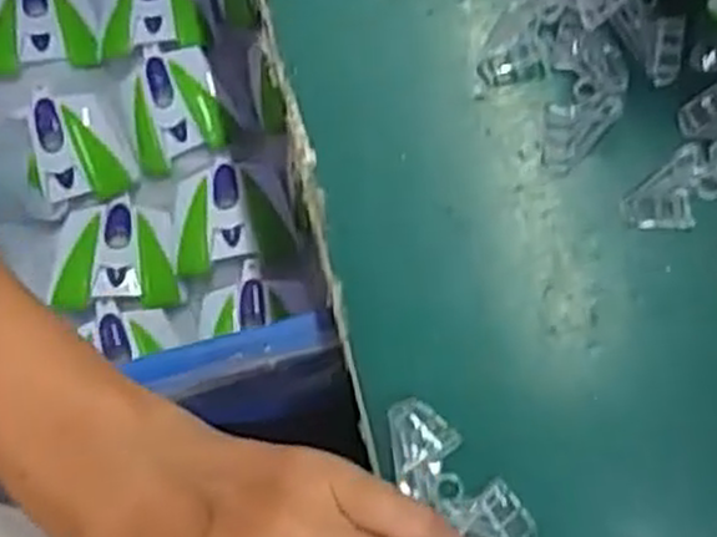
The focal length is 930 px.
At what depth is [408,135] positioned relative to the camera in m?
0.361

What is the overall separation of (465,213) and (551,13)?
0.286 feet

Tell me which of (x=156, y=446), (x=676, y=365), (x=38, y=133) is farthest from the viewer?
(x=38, y=133)

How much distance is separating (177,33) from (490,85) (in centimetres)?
50.5

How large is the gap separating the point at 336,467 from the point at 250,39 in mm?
568

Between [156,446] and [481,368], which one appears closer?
[156,446]

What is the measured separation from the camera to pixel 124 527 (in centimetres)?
28.7

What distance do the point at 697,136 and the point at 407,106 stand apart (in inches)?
4.47

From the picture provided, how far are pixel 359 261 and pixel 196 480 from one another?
0.335 ft

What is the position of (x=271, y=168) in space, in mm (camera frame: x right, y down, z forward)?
(-69, -81, 766)

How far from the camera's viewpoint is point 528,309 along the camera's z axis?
337mm

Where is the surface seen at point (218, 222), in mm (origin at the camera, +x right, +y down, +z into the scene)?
(-107, -36, 740)

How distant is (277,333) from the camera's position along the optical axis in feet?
1.331

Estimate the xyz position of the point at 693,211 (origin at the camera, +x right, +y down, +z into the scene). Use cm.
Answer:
(12.6, -2.2, 33.8)

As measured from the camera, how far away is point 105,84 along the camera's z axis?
79.7 cm

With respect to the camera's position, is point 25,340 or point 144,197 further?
point 144,197

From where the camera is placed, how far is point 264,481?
27.8cm

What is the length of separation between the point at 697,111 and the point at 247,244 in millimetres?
446

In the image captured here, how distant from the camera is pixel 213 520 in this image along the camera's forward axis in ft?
0.889

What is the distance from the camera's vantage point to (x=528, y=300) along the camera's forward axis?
33.8 cm

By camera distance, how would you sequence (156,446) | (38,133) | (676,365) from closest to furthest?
(156,446) < (676,365) < (38,133)

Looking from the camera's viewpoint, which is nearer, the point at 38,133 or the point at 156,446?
the point at 156,446

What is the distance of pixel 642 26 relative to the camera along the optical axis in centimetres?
34.9
